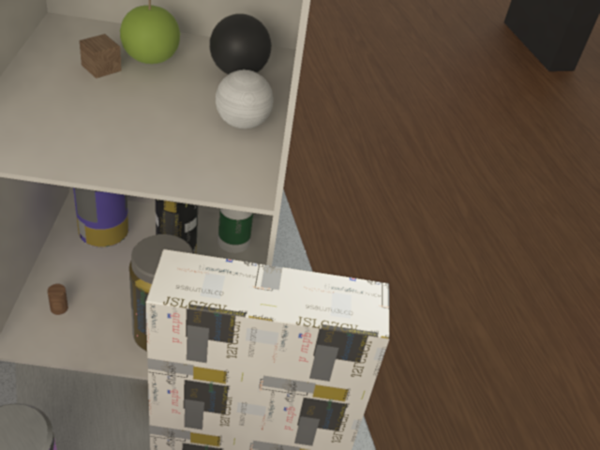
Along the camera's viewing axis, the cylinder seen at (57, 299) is 33 inches out.
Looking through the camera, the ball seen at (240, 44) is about 29 inches away.
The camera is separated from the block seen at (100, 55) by 29 inches.
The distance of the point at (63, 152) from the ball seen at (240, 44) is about 8 inches.
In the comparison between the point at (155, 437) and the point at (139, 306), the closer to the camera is the point at (155, 437).
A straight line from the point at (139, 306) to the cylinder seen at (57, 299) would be 5 inches long.
